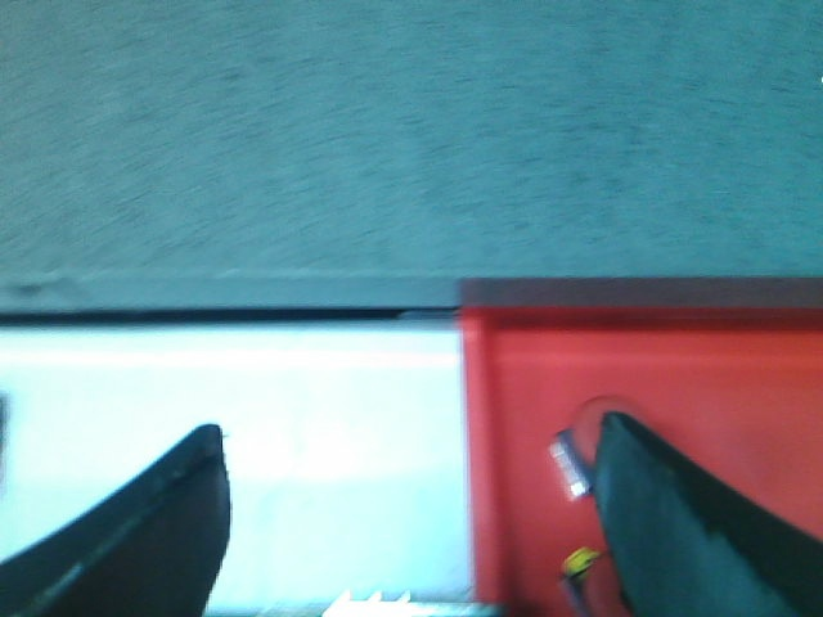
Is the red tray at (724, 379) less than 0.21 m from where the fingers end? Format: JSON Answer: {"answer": false}
